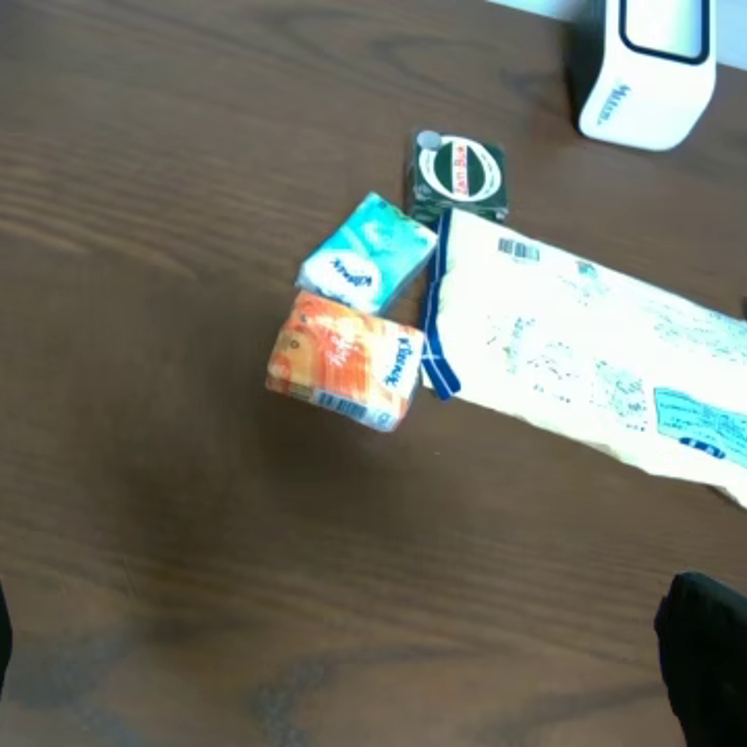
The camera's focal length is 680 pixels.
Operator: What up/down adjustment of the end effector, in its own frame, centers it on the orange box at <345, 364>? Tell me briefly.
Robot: Go 0.076 metres down.
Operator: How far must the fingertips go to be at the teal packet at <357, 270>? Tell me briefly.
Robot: Close to 0.291 metres.
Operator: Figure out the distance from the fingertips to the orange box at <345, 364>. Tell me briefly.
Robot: It's 0.255 metres.
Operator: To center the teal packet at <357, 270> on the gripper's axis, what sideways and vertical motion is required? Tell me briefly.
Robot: It's 0.016 metres to the right and 0.041 metres down.
